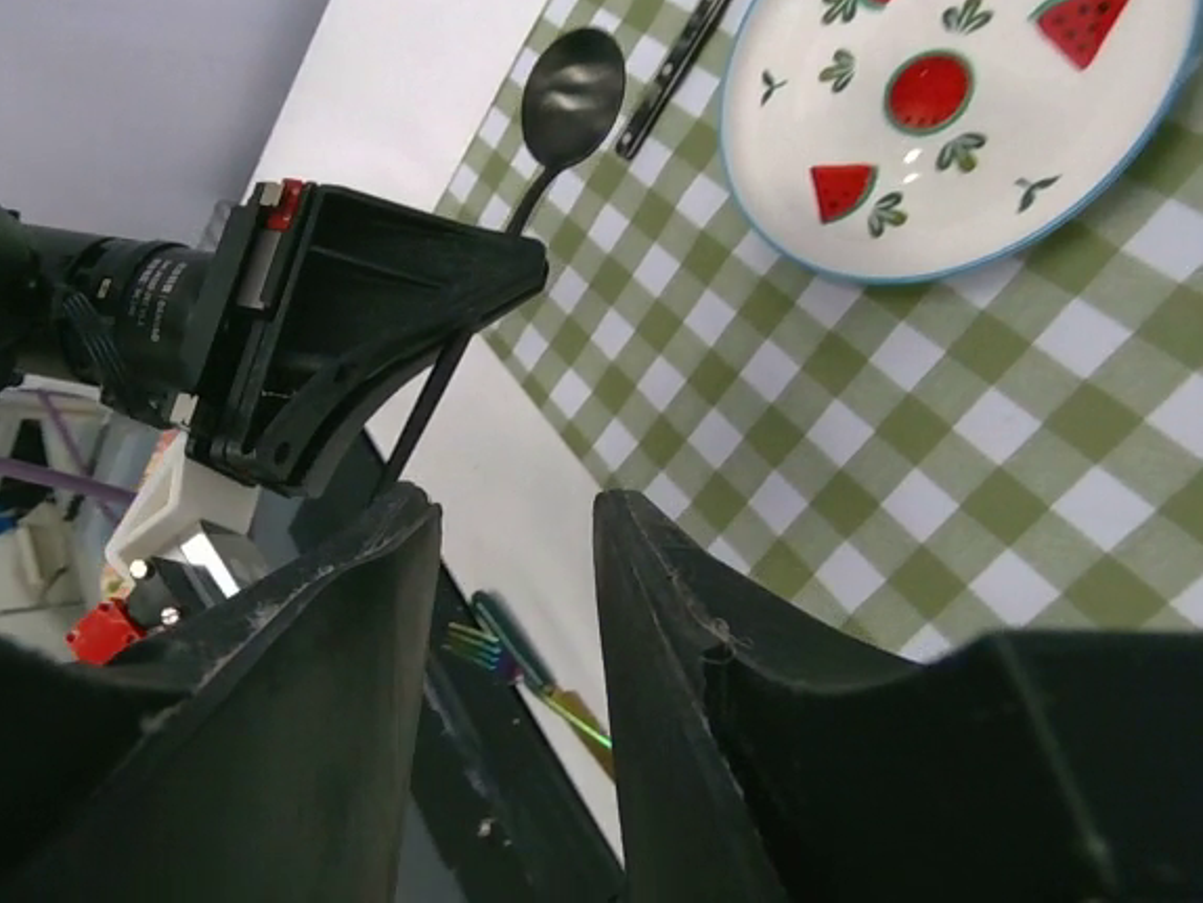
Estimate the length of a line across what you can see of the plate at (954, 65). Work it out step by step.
True span ≈ 20.2 cm
Edge pixels: (724, 90), (1176, 90)
Span in pixels = 1176 − 724 = 452 px
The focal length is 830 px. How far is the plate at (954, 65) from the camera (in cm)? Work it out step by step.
Depth = focal length × true span / span in pixels = 830 × 20.2 / 452 = 37.1 cm
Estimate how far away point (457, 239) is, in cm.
28.9
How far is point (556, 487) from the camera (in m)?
0.528
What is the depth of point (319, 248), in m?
0.277
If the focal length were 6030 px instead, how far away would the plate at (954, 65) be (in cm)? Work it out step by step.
Depth = focal length × true span / span in pixels = 6030 × 20.2 / 452 = 269.5 cm
